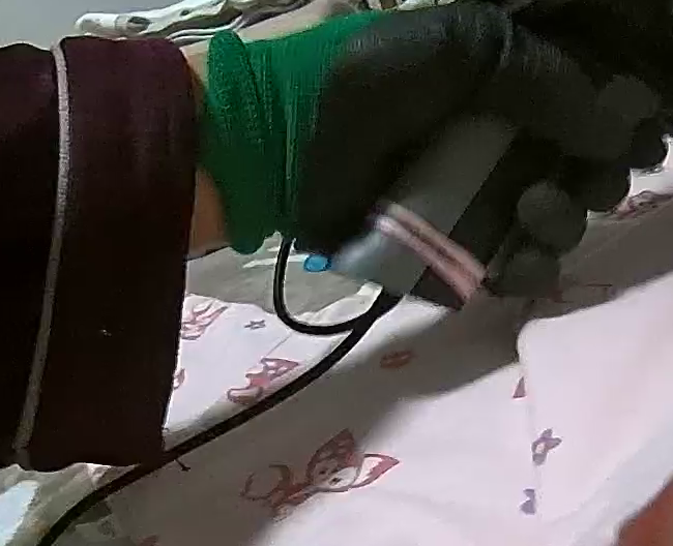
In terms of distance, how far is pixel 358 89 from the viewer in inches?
8.54

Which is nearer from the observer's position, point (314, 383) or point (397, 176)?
point (397, 176)

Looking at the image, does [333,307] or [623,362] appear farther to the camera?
[333,307]

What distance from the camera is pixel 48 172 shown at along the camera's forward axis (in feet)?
0.61

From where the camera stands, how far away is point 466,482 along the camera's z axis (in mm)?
189

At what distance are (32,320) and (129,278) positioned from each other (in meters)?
0.03

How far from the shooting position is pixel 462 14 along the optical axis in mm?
213

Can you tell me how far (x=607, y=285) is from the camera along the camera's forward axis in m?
0.25

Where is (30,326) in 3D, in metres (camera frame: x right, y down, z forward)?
(-0.080, 0.011, 0.189)

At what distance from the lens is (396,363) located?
0.27m

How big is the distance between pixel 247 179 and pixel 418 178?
0.165 ft

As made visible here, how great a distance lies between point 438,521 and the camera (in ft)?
0.59

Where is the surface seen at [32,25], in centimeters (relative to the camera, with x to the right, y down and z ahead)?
(-77.7, -64.5, 178.5)

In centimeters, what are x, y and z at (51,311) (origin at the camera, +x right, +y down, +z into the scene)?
(-7.4, 0.8, 19.0)

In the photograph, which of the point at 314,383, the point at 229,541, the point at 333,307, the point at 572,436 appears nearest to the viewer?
the point at 572,436

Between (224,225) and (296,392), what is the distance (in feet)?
0.26

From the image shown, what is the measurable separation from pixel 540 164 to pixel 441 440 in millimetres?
91

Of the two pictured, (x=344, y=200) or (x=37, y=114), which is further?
(x=344, y=200)

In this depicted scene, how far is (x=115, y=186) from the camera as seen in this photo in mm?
194

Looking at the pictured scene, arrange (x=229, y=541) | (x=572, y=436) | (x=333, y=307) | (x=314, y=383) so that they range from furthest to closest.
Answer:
(x=333, y=307) → (x=314, y=383) → (x=229, y=541) → (x=572, y=436)

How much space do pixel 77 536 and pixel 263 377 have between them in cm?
10.0

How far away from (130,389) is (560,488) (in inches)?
4.65

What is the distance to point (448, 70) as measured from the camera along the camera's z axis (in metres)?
0.21
